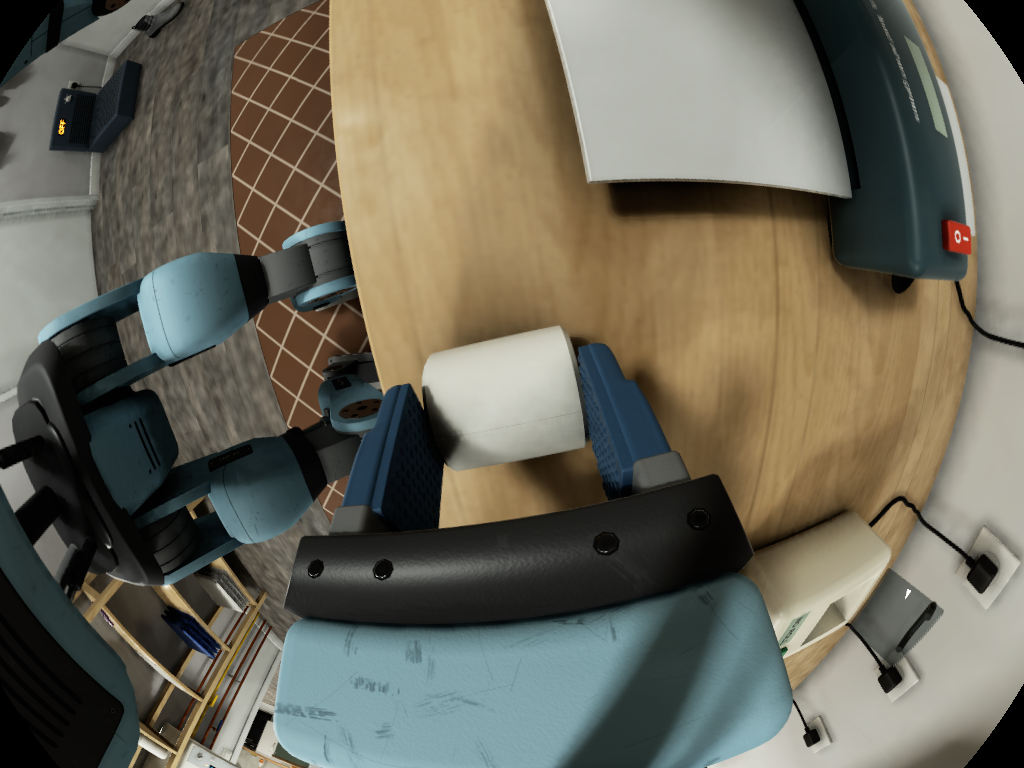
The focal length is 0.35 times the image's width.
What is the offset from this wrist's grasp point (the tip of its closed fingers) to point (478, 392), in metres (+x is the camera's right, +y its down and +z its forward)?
(-0.009, -0.005, -0.005)

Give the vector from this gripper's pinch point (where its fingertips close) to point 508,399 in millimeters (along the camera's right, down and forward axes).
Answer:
(2, -2, -7)

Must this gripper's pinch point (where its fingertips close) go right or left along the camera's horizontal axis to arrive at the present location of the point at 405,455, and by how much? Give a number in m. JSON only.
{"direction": "left", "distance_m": 0.030}

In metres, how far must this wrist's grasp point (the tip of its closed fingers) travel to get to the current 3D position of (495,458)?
0.02

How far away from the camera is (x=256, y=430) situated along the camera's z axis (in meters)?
1.22

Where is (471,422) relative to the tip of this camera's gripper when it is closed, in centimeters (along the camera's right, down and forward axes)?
(-1.1, 0.6, -0.5)

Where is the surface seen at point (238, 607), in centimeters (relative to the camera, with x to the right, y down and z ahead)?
(-160.0, 130.8, 136.3)

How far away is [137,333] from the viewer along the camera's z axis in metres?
1.07

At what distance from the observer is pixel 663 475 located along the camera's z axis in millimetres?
70

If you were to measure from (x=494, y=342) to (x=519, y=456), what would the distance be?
0.150 feet

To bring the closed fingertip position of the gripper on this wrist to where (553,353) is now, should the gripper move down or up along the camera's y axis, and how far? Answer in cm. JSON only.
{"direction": "up", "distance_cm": 1.8}

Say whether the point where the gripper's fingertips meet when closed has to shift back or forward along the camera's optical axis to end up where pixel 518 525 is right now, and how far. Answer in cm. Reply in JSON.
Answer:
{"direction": "back", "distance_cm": 6.7}

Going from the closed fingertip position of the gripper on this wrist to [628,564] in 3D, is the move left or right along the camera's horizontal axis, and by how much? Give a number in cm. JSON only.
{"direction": "right", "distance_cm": 2.3}

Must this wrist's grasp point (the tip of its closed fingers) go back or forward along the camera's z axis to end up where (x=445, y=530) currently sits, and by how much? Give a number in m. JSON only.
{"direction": "back", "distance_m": 0.065}

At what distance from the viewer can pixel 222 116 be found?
2.556 ft

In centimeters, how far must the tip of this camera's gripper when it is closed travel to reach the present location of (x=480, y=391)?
1.1

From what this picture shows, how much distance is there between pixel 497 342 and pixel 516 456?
0.04 metres

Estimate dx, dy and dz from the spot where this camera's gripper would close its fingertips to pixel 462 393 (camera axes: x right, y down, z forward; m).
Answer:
(-0.015, -0.004, -0.005)

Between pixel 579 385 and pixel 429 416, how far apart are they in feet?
0.18

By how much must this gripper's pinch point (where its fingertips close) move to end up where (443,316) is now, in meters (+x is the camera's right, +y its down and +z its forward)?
(-0.030, -0.040, 0.037)
